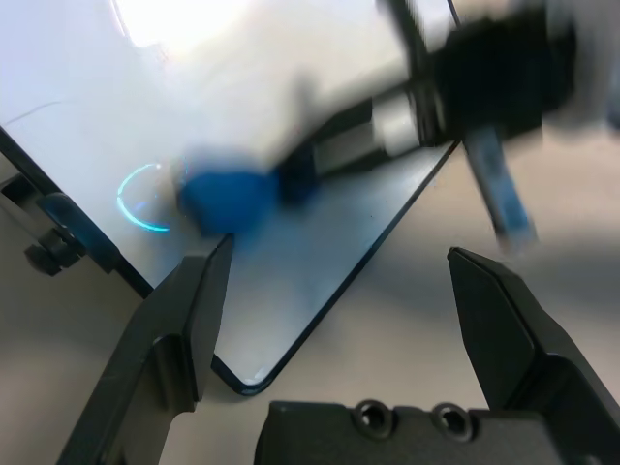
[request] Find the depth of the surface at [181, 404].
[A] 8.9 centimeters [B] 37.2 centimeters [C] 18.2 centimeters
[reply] [A]
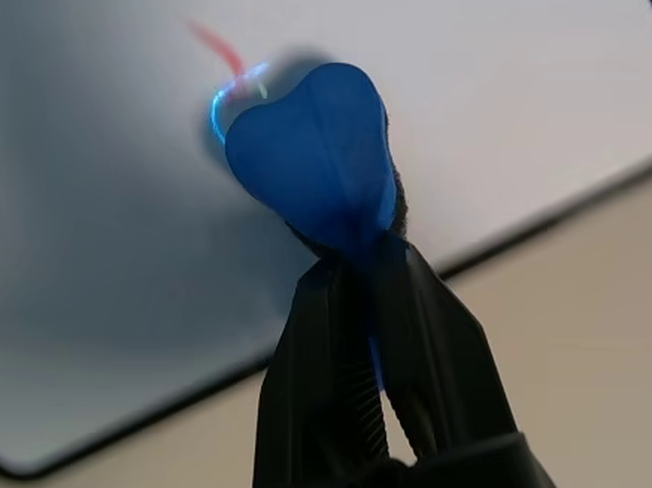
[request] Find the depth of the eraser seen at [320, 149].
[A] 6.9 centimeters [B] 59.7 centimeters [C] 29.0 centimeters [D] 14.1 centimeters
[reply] [D]
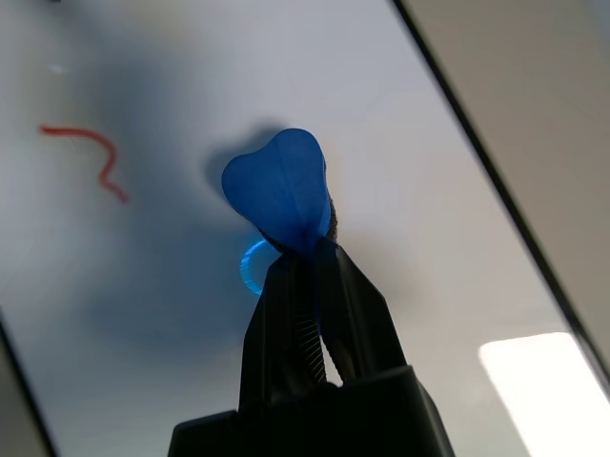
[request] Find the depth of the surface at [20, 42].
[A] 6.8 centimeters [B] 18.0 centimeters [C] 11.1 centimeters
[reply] [B]
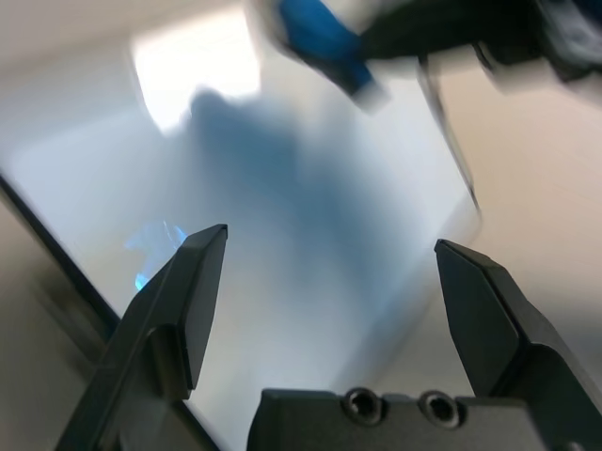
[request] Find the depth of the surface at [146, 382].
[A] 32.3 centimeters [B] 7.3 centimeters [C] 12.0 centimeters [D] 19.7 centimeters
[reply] [B]
